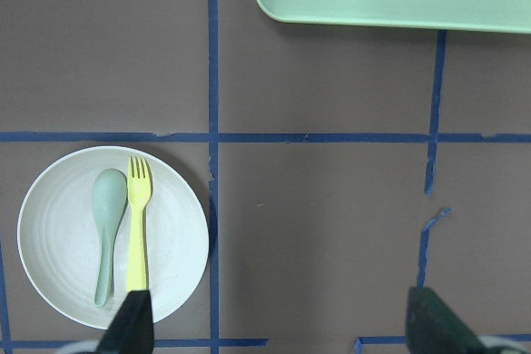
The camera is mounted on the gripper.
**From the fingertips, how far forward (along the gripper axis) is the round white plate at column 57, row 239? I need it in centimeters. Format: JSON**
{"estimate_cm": 28.7}

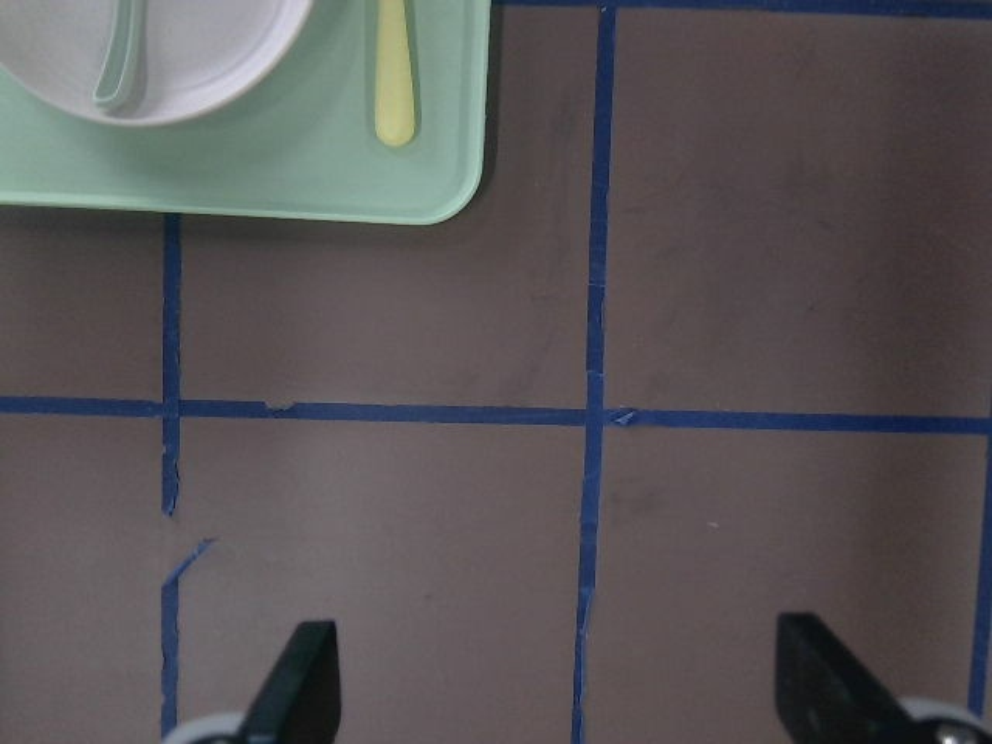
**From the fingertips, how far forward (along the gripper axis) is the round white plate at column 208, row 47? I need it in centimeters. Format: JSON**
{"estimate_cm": 25.9}

